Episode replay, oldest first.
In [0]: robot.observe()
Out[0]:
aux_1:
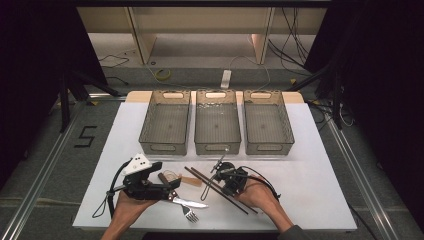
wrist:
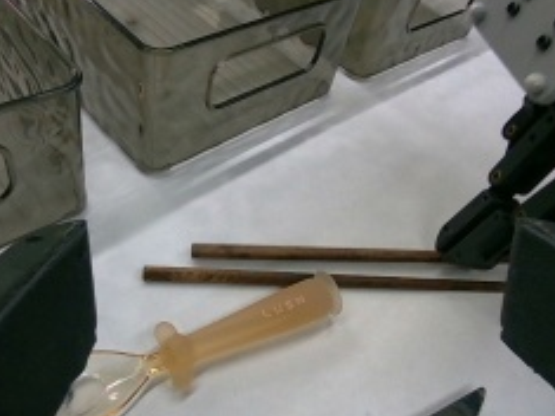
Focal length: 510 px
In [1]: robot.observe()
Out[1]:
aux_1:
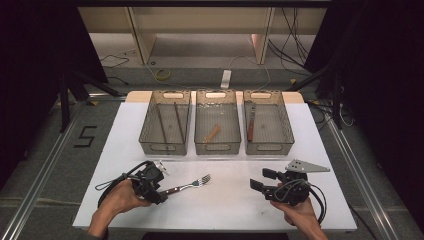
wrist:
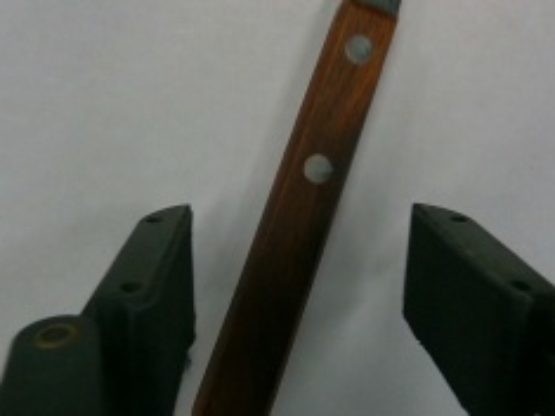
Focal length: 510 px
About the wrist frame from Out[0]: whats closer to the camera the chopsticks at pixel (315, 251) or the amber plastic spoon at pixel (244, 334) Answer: The amber plastic spoon
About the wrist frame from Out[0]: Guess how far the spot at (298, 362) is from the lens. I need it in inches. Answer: 8.5 in
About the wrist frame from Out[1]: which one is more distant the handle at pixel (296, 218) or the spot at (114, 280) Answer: The handle at pixel (296, 218)
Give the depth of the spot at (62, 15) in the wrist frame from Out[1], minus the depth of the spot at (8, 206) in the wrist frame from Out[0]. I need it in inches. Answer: -3.6 in
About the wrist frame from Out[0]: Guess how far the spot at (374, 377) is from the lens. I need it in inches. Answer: 8.6 in
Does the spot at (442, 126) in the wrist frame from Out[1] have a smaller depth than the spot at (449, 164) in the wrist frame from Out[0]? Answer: Yes
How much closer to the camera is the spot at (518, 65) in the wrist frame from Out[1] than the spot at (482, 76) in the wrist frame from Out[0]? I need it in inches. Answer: 11.1 in
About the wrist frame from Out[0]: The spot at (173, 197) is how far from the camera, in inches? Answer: 10.3 in
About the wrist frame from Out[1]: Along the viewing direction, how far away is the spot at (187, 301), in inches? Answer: 3.6 in
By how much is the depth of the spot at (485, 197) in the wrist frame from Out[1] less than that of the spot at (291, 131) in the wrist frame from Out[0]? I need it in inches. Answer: 7.6 in
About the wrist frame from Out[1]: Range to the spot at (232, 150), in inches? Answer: 4.6 in
